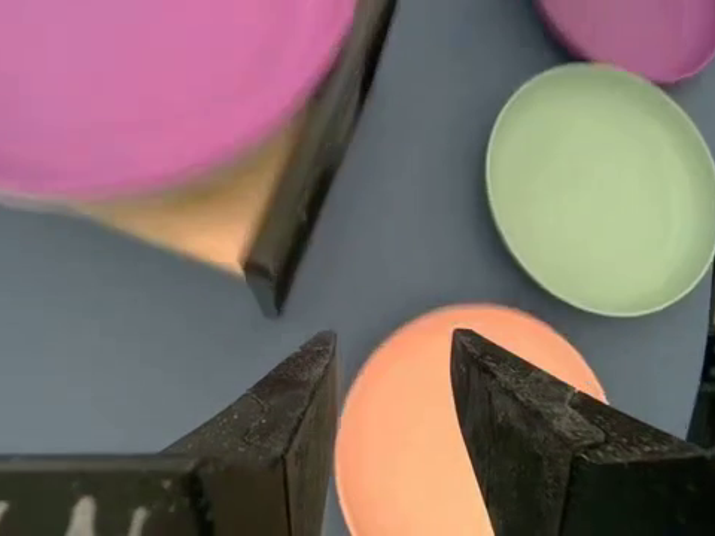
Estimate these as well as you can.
Relative to the camera, point column 519, row 317 sits at a depth of 0.33 m.
From the lens, point column 548, row 445 is about 0.07 m away.
Between point column 519, row 317 and point column 548, row 445, the distance is 0.27 m.
Given point column 264, row 32 and point column 389, row 157, the farther one from the lens is point column 389, row 157.
